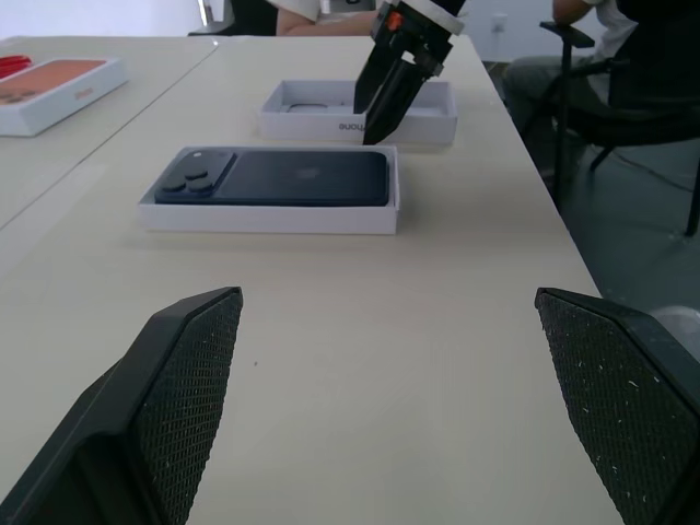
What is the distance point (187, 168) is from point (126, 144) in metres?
0.151

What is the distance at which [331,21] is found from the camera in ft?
3.100

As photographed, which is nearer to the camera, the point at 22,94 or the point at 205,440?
the point at 205,440

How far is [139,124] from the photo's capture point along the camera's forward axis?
43.9 centimetres

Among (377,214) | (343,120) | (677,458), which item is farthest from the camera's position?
(343,120)

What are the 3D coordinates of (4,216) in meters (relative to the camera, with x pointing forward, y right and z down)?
(0.318, -0.258, -0.036)

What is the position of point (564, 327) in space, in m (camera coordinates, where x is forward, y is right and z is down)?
(0.090, 0.045, 0.013)

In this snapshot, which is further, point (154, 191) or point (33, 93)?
point (33, 93)

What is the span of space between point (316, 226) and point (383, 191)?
4.9 centimetres

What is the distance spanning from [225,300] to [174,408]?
31 millimetres

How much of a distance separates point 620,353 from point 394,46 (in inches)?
12.13

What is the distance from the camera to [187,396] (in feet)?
0.232

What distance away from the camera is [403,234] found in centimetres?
29.2

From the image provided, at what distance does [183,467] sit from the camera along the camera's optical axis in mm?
69

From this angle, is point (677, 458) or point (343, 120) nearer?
point (677, 458)

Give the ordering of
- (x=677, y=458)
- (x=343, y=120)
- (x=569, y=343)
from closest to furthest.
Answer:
(x=677, y=458) → (x=569, y=343) → (x=343, y=120)

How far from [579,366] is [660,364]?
0.84 inches

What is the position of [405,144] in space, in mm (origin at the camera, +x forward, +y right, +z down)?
(392, 51, -108)

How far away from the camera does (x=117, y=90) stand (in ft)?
1.725

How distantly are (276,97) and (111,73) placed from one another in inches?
9.34

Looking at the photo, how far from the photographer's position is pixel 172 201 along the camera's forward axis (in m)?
0.282

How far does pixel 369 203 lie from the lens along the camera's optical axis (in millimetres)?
271

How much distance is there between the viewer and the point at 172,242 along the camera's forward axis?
293mm
